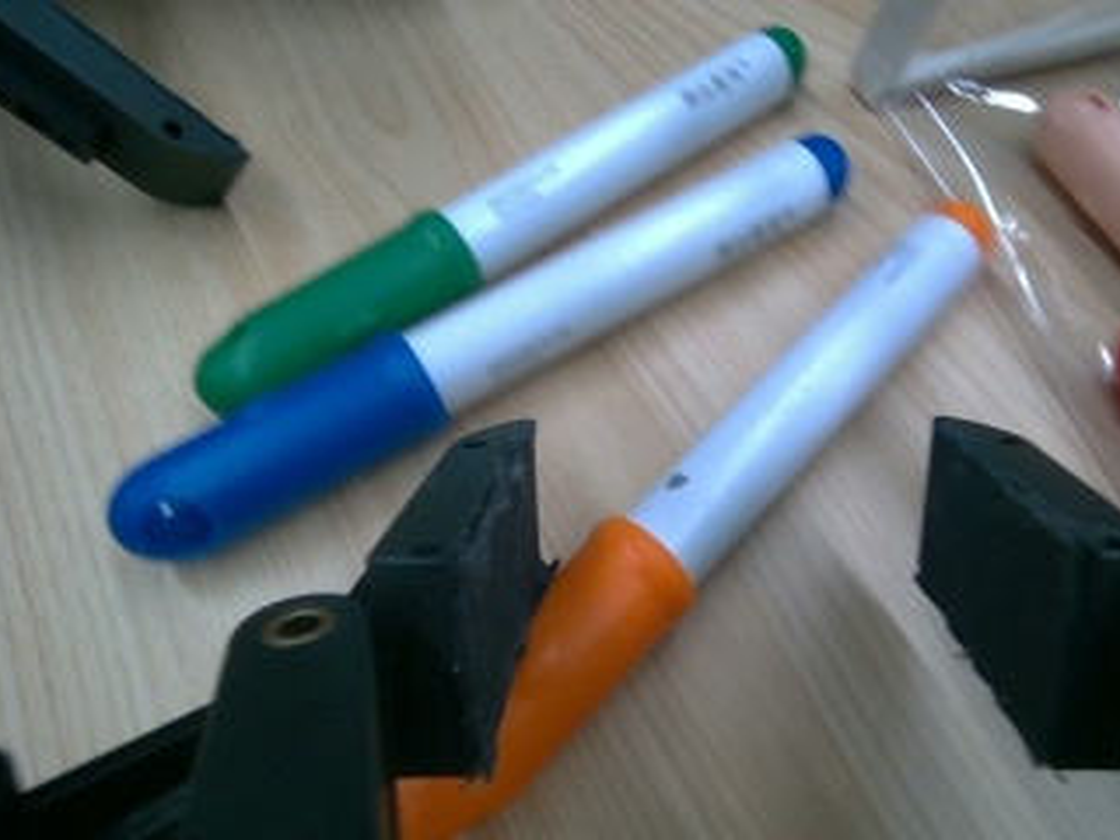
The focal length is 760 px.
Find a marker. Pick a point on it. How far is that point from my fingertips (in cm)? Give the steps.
Where the fingertips would meet: at (727, 464), depth ≈ 11.2 cm
Marker: at (463, 243), depth ≈ 12.8 cm
Forward = object depth − fingertip depth = 12.8 − 11.2 = 1.6 cm
Right of the fingertips ≈ -4.3 cm
Down from the fingertips ≈ -3.6 cm
Total distance = √(forward² + right² + down²) = √(1.6² + (-4.3)² + (-3.6)²) = 5.8 cm
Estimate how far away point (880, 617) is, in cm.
11.3
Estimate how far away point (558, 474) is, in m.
0.123
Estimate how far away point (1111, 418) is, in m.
0.132
